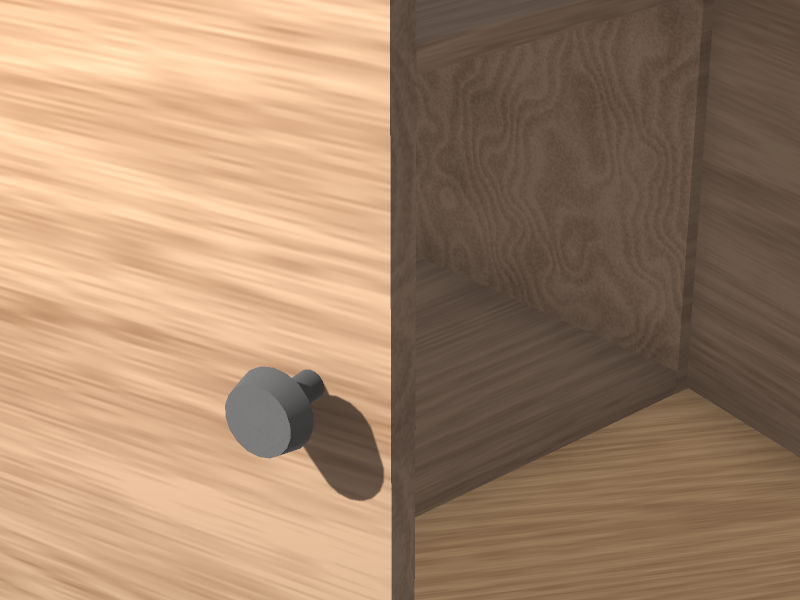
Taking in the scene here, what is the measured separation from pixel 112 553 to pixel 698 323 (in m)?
0.509

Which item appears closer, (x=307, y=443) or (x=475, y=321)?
(x=307, y=443)

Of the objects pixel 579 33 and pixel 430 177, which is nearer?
pixel 579 33

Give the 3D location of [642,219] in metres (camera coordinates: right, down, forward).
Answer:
(0.140, -0.046, 1.078)

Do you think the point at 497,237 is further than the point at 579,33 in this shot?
Yes

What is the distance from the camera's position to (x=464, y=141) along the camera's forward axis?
117.6cm

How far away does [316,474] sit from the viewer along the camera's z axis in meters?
0.587

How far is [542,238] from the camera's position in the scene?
114.7 cm

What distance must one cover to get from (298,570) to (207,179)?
0.437 feet

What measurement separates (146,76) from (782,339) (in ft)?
1.774

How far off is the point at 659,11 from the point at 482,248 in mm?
228

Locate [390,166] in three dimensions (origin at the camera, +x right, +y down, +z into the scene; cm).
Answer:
(-0.3, -3.8, 52.7)

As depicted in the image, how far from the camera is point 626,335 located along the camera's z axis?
1116 millimetres

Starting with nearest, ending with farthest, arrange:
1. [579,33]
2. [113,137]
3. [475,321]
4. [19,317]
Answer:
1. [113,137]
2. [19,317]
3. [579,33]
4. [475,321]

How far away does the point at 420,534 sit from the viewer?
959 millimetres

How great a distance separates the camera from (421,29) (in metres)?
0.887

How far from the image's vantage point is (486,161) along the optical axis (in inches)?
45.90

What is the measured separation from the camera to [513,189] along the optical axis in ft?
3.787

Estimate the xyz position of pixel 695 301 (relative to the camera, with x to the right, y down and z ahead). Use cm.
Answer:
(17.0, 0.1, 107.5)

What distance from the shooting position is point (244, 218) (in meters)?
0.564

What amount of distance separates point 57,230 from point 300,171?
10.5cm

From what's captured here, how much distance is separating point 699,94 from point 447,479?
0.252 meters

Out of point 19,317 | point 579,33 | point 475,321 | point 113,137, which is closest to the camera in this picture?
point 113,137
